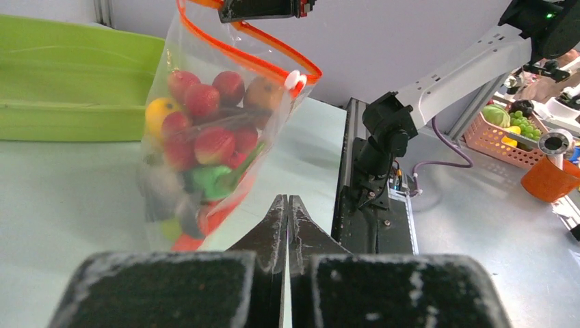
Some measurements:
Quick one: depth of the surface at <234, 34>?
33.1 centimetres

The surface at <498, 70> from the surface at <143, 97>, distance?
61.6 centimetres

how far away is the surface at <158, 226> from the camera in this shot
35.6 centimetres

Checking: how far is the surface at <498, 70> from my camera right now?
44.6 centimetres

Are the camera and the surface at <4, 167> separated by more than 80 centimetres?
no

Does the surface at <375, 224> or the surface at <143, 97> sit farther from the camera?
the surface at <143, 97>

